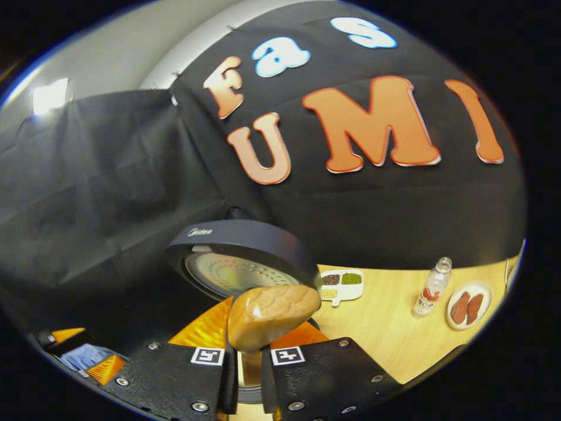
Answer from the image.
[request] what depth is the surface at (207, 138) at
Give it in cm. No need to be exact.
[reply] 79 centimetres
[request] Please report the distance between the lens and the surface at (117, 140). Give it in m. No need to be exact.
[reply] 0.64 metres
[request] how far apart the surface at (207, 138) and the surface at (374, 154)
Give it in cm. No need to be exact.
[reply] 73 centimetres
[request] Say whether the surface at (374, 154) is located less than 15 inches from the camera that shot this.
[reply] no
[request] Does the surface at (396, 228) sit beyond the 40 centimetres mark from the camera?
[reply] yes
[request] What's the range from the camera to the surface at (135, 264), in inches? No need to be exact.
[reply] 27 inches
